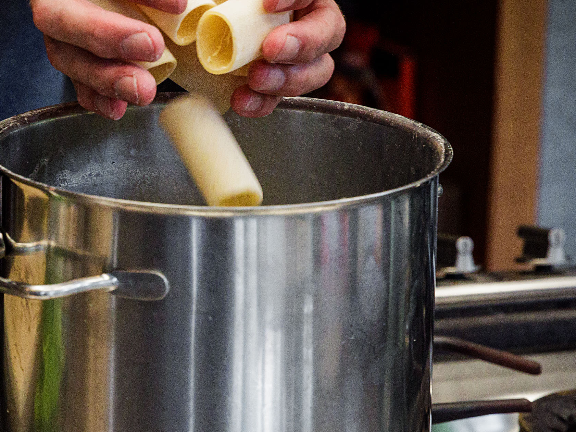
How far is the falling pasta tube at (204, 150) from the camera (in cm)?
160.2
